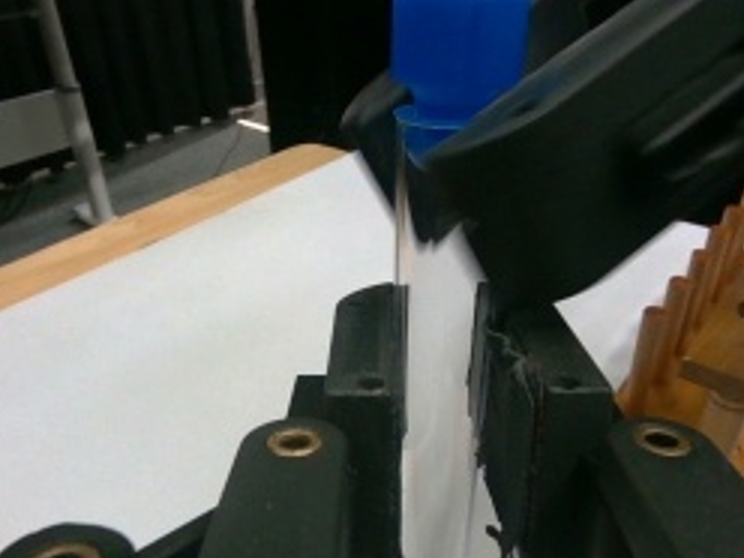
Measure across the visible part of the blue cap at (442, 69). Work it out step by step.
Actual size: about 1.3 cm
Endpoints: (391, 69), (523, 69)
Size in the image = 523 - 391 = 132 px
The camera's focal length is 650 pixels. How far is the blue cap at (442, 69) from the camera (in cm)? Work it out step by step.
Distance from the camera = focal length * actual size / size in the image = 650 * 1.3 / 132 = 6.4 cm
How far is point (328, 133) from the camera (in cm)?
150.6
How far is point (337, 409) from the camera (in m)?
0.08
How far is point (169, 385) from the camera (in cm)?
35.0
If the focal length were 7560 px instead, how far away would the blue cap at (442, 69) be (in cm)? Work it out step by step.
Distance from the camera = focal length * actual size / size in the image = 7560 * 1.3 / 132 = 74.5 cm
